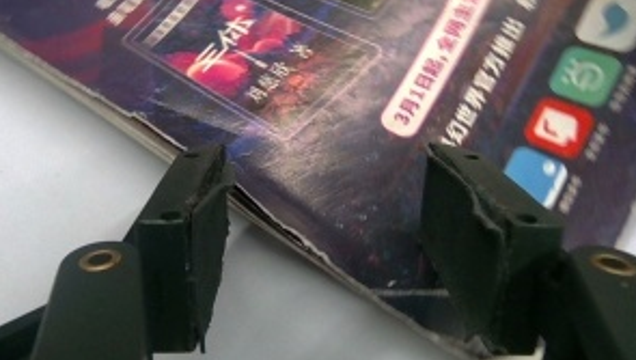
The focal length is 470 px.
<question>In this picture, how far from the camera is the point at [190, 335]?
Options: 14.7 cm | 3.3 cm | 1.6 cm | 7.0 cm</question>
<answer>7.0 cm</answer>
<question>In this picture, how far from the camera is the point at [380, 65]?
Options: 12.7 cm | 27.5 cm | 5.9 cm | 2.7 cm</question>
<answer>12.7 cm</answer>
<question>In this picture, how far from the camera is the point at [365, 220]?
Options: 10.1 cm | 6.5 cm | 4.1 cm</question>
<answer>10.1 cm</answer>
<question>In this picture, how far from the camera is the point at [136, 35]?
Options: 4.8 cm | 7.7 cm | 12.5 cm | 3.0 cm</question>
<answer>12.5 cm</answer>
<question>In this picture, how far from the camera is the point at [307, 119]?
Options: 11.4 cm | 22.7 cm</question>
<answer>11.4 cm</answer>
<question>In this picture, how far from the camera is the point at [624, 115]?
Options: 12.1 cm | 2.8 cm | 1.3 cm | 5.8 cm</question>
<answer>12.1 cm</answer>
